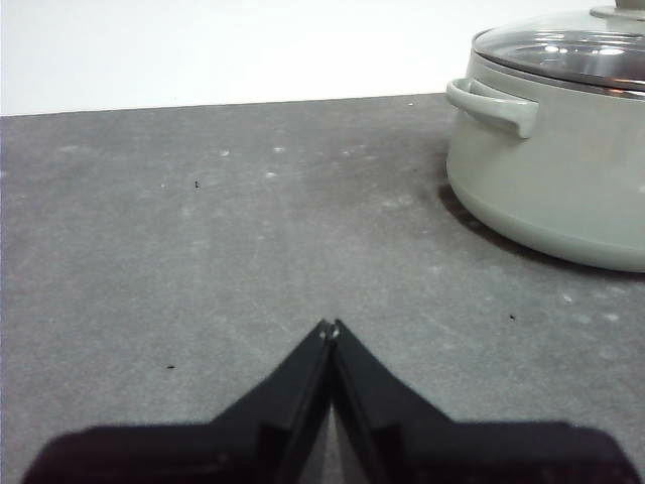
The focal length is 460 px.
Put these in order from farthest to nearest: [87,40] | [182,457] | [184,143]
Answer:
[87,40]
[184,143]
[182,457]

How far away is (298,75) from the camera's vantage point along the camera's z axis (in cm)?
71.5

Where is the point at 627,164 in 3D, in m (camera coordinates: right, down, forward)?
(0.183, -0.048, 0.282)

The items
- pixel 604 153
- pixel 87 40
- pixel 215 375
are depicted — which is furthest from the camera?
pixel 87 40

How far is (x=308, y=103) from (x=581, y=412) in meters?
0.58

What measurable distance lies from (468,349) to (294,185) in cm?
25.8

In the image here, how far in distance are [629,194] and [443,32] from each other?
0.52m

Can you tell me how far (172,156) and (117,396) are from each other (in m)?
0.34

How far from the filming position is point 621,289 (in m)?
0.33

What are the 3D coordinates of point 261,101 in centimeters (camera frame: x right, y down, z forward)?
(-10.8, -22.4, 72.5)

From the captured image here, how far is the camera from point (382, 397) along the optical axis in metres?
0.09

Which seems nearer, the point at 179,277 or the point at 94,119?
the point at 179,277

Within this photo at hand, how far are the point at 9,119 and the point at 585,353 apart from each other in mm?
751

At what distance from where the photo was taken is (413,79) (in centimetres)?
75.2

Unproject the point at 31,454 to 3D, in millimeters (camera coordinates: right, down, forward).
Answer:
(-145, 103, 223)

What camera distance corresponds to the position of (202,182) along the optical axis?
1.561 ft

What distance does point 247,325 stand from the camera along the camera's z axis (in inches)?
11.73

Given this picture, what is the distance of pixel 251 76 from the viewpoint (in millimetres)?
702

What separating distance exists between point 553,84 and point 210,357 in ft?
0.90

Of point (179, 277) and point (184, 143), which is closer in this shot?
point (179, 277)

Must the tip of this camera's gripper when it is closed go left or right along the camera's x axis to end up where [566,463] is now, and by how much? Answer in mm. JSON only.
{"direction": "right", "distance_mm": 27}

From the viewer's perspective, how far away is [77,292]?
32.4cm

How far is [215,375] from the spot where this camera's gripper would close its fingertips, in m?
0.15

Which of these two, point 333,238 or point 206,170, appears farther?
point 206,170

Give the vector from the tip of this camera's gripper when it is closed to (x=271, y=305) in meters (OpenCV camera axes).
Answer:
(-0.040, 0.016, 0.182)

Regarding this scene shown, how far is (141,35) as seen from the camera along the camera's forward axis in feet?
2.12

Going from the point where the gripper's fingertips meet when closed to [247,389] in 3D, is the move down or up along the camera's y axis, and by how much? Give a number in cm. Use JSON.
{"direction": "down", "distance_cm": 5.5}
